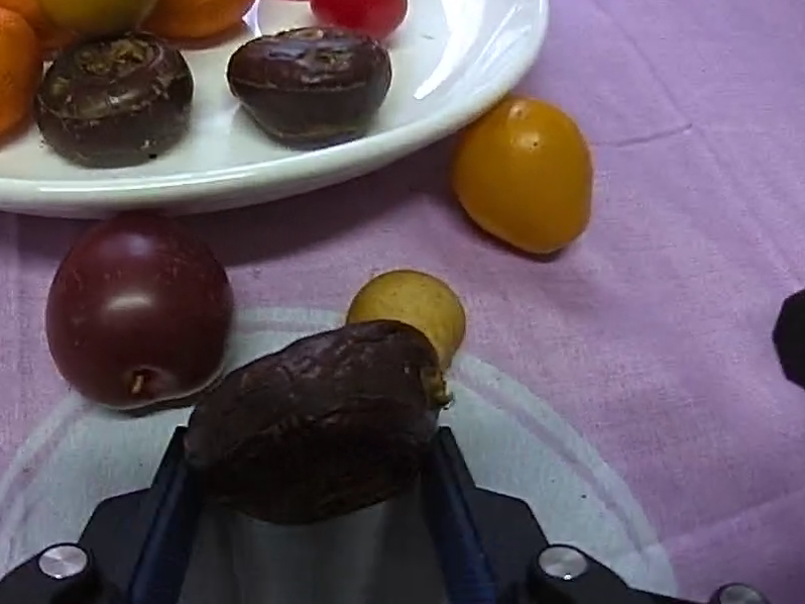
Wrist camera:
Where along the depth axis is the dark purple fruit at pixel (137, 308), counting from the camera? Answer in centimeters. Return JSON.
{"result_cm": 11.0}
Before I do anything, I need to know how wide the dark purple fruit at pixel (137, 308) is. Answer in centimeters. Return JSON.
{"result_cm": 3.5}
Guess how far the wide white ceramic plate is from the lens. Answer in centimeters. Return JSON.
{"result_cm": 20.0}
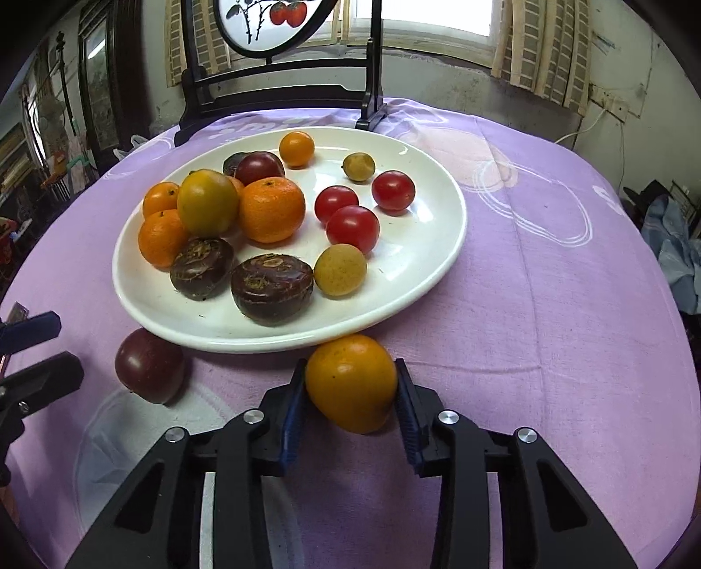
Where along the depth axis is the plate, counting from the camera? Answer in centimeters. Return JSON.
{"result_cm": 16.4}
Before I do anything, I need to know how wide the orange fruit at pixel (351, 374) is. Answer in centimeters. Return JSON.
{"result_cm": 3.7}
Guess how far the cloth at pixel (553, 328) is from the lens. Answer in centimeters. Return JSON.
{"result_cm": 13.7}
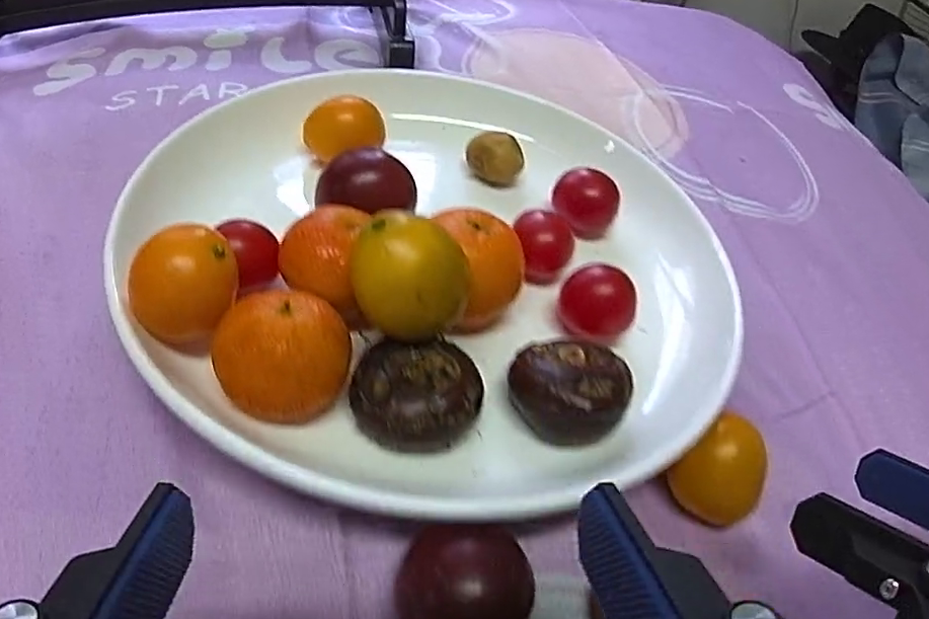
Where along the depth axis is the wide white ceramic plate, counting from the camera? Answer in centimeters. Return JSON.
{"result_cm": 28.3}
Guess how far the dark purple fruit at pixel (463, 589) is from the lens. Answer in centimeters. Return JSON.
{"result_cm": 14.9}
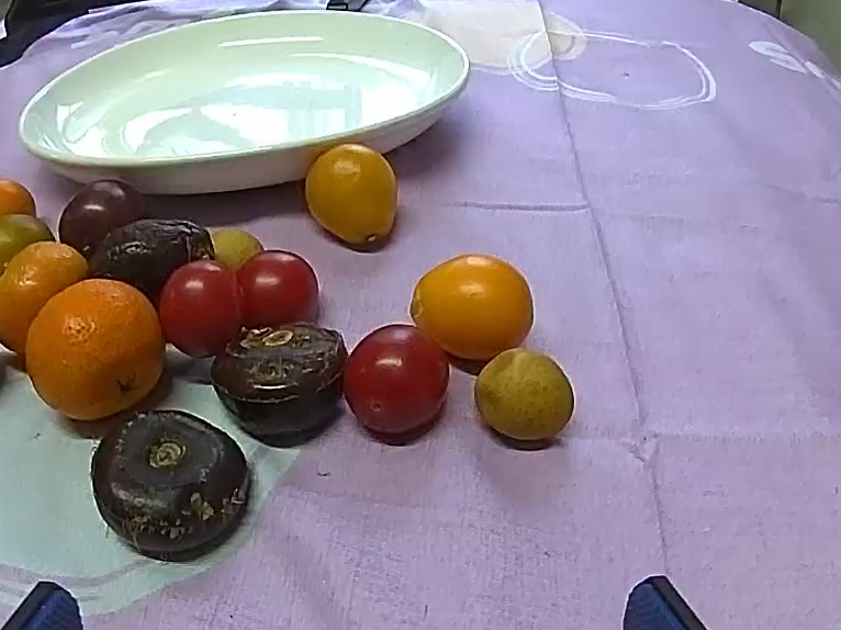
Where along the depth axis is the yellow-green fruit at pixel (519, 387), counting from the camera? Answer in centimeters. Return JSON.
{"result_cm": 18.7}
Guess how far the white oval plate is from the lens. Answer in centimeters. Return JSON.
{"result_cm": 37.7}
